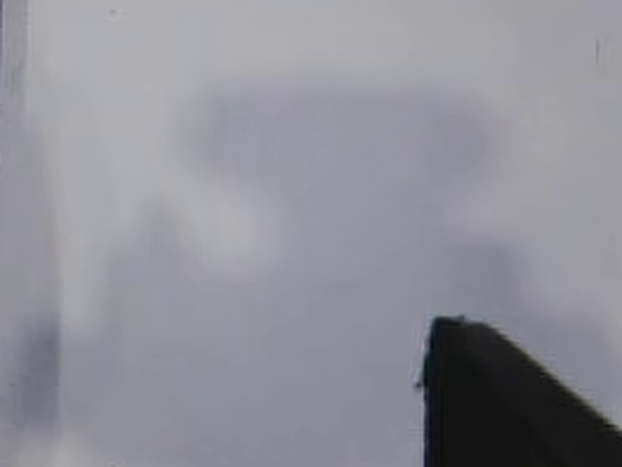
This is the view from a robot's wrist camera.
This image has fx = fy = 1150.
- Is it the case that the spot at pixel column 521, row 465 is closer to the camera than the spot at pixel column 616, row 213?
(A) No
(B) Yes
- B
- I'd like the distance from the camera to the spot at pixel column 305, row 239.
(A) 77.4 centimeters
(B) 36.8 centimeters
- B
- Who is nearer to the camera, the spot at pixel column 338, row 43 or the spot at pixel column 279, row 437?
(A) the spot at pixel column 338, row 43
(B) the spot at pixel column 279, row 437
- B
- In this picture, how far from the camera is the spot at pixel column 470, row 279?
(A) 18.3 centimeters
(B) 151.4 centimeters
(C) 74.9 centimeters
(D) 37.0 centimeters
- D
- How far back from the lens is the spot at pixel column 34, row 404?
(A) 8.1 centimeters
(B) 4.1 centimeters
(C) 16.2 centimeters
(D) 32.3 centimeters
- D
- how far is the spot at pixel column 470, row 279 from the spot at pixel column 305, row 239 in real life
(A) 5.2 centimeters
(B) 2.5 centimeters
(C) 1.2 centimeters
(D) 10.7 centimeters
- A
- The spot at pixel column 279, row 437 and the spot at pixel column 521, row 465: distance?
(A) 23.7 centimeters
(B) 6.9 centimeters
(C) 3.7 centimeters
(D) 12.8 centimeters
- A
